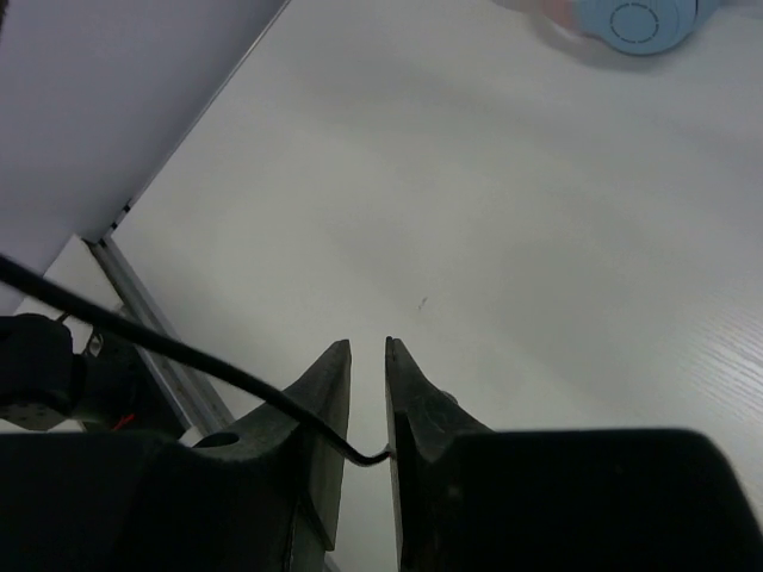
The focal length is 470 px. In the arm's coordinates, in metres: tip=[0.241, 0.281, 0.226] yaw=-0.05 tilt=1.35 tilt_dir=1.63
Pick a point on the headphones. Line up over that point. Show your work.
Headphones: at (637, 26)
Spot straight below the gripper: (512, 434)
Gap right in the image ≈ 0.131 m
Gap up in the image ≈ 0.255 m
Image right, in the arm's axes = (cos(yaw), sin(yaw)) = (cos(-0.05), sin(-0.05)) = (0.999, -0.050)
Image up, in the arm's axes = (-sin(yaw), cos(yaw)) = (0.050, 0.999)
Move = gap right * image right + gap up * image up = 0.131 * (0.999, -0.050) + 0.255 * (0.050, 0.999) = (0.144, 0.248) m
Goal = tip + move = (0.241, 0.281) + (0.144, 0.248) = (0.385, 0.529) m
Distance to move = sqrt(0.144^2 + 0.248^2) = 0.287 m
Lined up before the move (within 0.02 m)? 0.287 >= 0.02, so no
